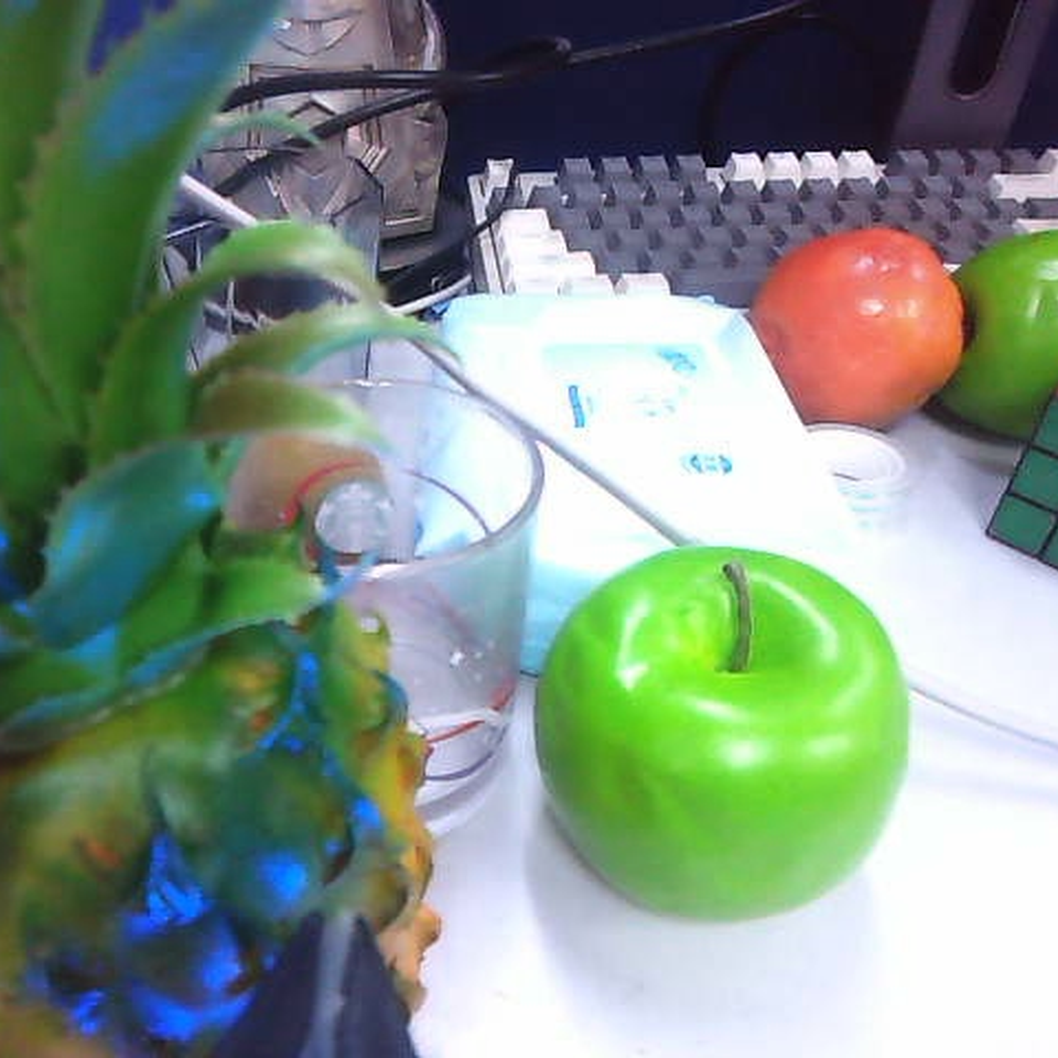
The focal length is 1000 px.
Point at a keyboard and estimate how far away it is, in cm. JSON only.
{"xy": [657, 221], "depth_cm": 46.1}
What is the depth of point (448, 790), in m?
0.240
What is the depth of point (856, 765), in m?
0.192
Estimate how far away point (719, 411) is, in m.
0.328
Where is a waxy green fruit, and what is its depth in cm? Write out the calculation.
Location: (719, 792)
Endpoints: (536, 732), (907, 732)
Size in the image = 907 - 536 = 371 px
Actual size ≈ 7.4 cm
Distance = focal length · actual size / size in the image = 1000 · 7.4 / 371 = 19.9 cm
